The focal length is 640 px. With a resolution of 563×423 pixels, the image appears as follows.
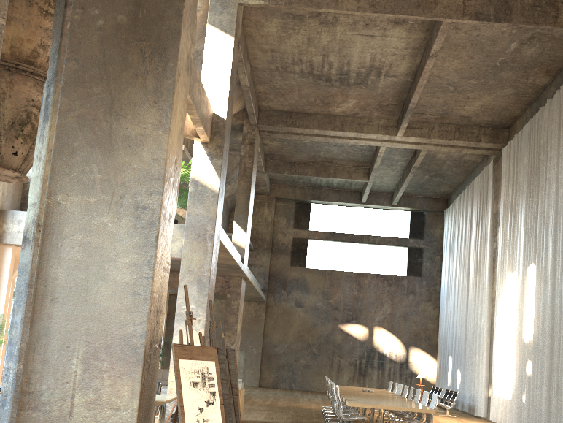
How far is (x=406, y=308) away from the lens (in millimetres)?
29008

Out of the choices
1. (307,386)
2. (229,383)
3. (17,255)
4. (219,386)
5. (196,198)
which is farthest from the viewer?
(307,386)

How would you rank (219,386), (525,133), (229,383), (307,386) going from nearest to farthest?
(219,386)
(229,383)
(525,133)
(307,386)

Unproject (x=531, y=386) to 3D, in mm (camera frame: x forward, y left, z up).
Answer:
(15588, -6293, -4394)

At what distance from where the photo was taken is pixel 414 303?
29.0 metres

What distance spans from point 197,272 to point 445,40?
834 cm

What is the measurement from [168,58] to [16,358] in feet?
11.6

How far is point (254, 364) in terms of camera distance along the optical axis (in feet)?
93.2

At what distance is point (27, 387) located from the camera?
5727 millimetres

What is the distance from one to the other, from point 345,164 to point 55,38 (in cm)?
1918

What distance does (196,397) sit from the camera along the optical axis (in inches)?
228

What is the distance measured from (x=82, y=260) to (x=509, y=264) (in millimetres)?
15424

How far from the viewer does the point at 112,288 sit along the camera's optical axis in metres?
5.90

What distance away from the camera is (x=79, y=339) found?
5805 mm

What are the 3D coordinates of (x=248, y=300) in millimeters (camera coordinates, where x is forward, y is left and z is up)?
(29037, 1513, -4061)

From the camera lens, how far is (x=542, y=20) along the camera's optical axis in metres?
13.7

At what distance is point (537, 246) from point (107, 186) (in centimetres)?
1322

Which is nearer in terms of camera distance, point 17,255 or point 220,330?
point 17,255

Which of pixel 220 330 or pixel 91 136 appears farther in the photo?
pixel 220 330

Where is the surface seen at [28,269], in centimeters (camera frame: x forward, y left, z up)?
(709, 276, -64)

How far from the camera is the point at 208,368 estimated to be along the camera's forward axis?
611cm

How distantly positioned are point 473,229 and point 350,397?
12.2 m
